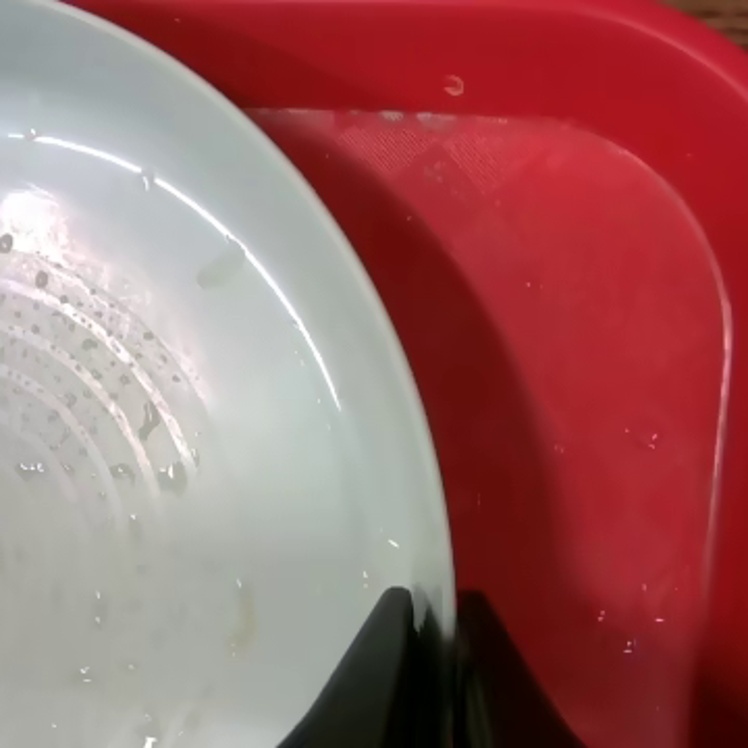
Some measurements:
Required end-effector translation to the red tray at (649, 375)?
Right by 3.3 cm / up by 2.8 cm / forward by 2.2 cm
